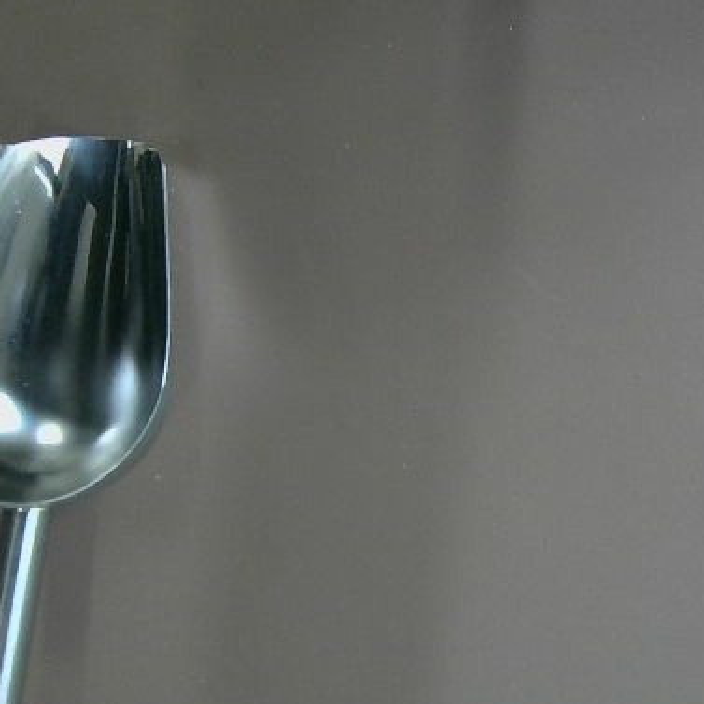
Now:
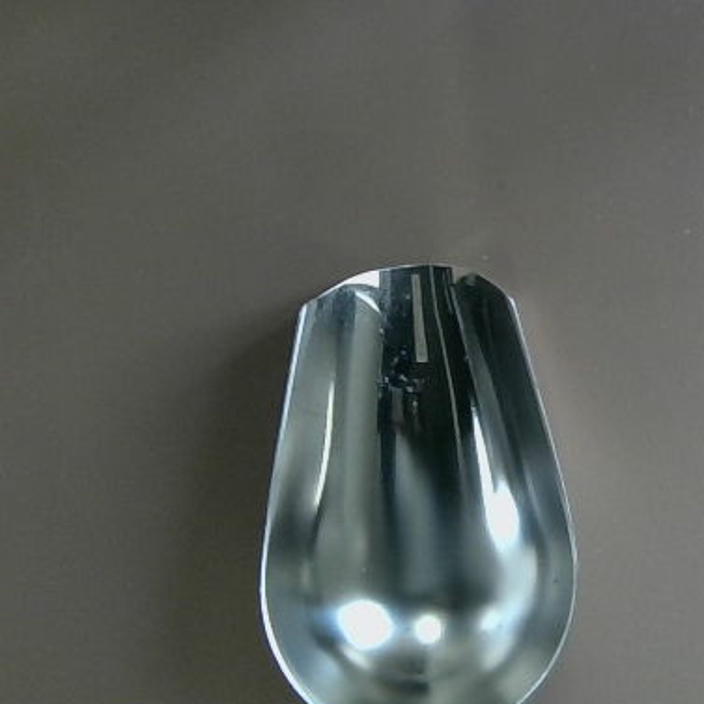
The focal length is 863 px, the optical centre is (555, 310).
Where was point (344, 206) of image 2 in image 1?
[70, 84]
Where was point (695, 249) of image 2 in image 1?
[352, 161]
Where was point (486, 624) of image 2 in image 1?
[99, 441]
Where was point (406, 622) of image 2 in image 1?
[32, 424]
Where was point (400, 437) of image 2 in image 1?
[65, 272]
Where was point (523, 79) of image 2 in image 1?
[233, 1]
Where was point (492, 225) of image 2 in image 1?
[187, 116]
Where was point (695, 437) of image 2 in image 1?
[328, 320]
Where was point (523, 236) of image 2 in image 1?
[211, 129]
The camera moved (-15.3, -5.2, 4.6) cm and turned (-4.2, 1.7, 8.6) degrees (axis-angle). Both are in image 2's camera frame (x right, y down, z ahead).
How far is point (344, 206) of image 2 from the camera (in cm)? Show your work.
Match in image 1: (70, 84)
Lens distortion: small
Corrected for the turn = (70, 84) rotated by (4.2, -1.7, -8.6) degrees = (-9, 91)
Disparity in x = -9 - 344 = -353 px
Pixels from centre = -9 - 555 = -564 px
Depth = (focal length × move right - pixels from centre × move ahead) / disparity = (863 × (-15.3) - (-564) × 4.6) / (-353) = (-13203.9 - (-2594.4)) / (-353) = -10609.5 / (-353) = 30.1 cm
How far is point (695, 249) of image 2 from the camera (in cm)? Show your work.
Match in image 1: (352, 161)
Lens distortion: small
Corrected for the turn = (352, 161) rotated by (4.2, -1.7, -8.6) degrees = (296, 129)
Disparity in x = 296 - 695 = -399 px
Pixels from centre = 296 - 555 = -259 px
Depth = (focal length × move right - pixels from centre × move ahead) / disparity = (863 × (-15.3) - (-259) × 4.6) / (-399) = (-13203.9 - (-1191.4)) / (-399) = -12012.5 / (-399) = 30.1 cm
